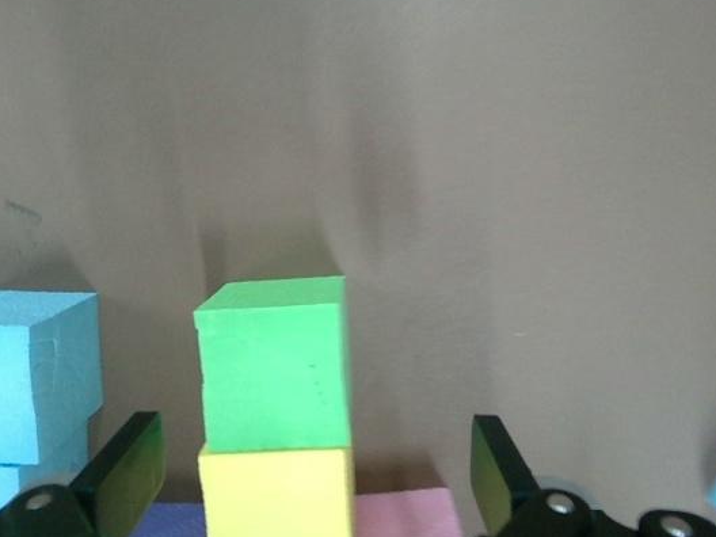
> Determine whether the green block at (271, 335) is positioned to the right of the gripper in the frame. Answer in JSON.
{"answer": false}
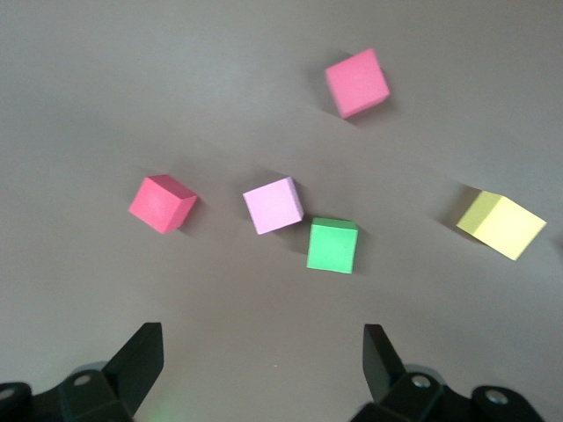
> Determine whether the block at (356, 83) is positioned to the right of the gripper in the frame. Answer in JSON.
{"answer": true}
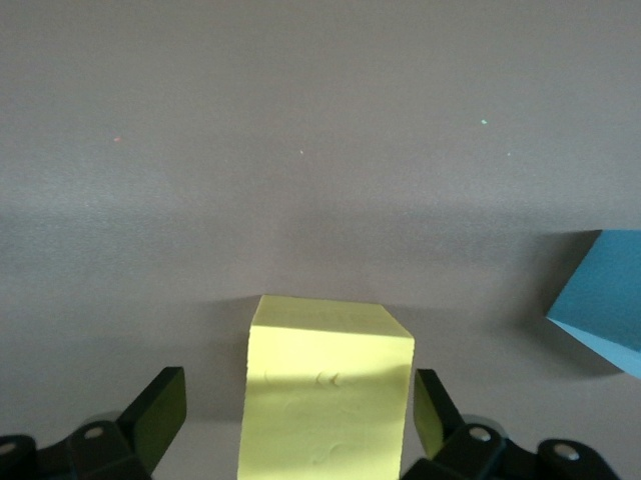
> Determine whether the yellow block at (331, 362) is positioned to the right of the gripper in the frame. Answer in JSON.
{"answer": true}
